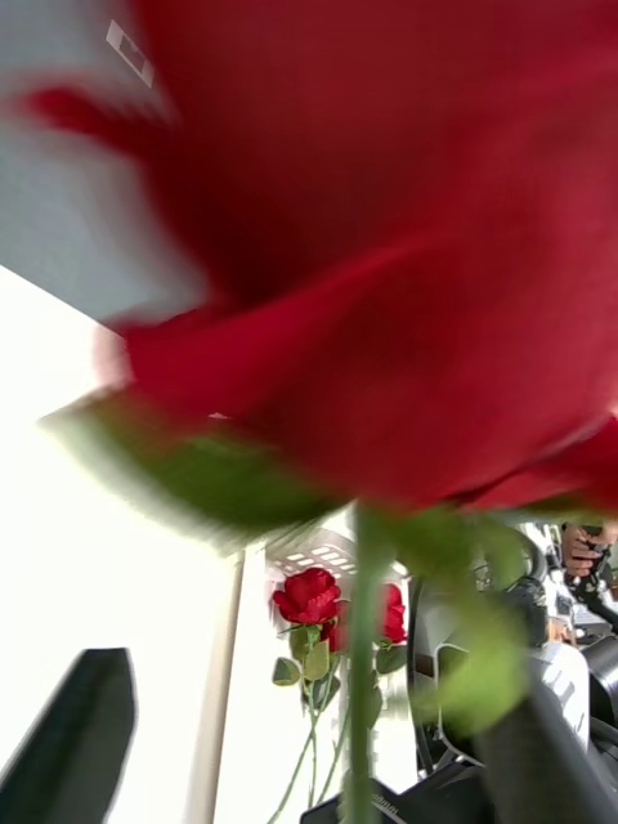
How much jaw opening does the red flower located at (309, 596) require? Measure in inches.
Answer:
About 3.2 in
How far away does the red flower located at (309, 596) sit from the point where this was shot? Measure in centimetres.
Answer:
About 63.3 cm
